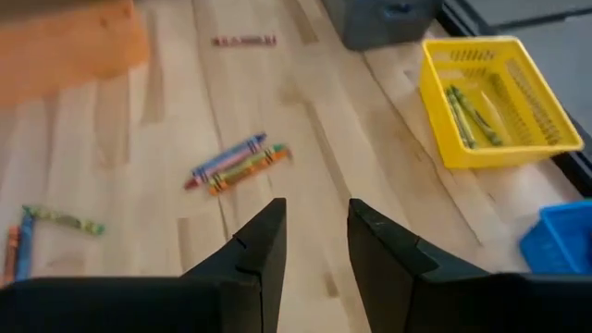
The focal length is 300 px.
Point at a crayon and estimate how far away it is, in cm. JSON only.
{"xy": [250, 146], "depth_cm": 33.3}
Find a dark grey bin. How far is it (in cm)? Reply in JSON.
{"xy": [375, 23], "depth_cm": 38.0}
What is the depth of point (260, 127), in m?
0.353
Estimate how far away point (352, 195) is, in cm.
30.9
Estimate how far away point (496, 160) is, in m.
0.291
